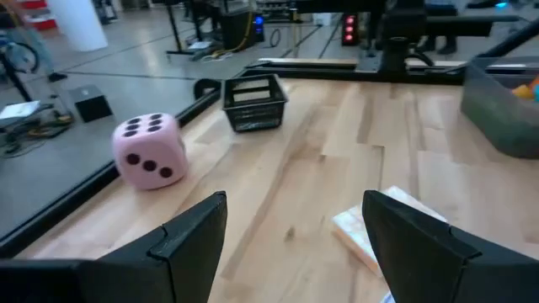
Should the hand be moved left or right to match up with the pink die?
left
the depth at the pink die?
approx. 0.34 m
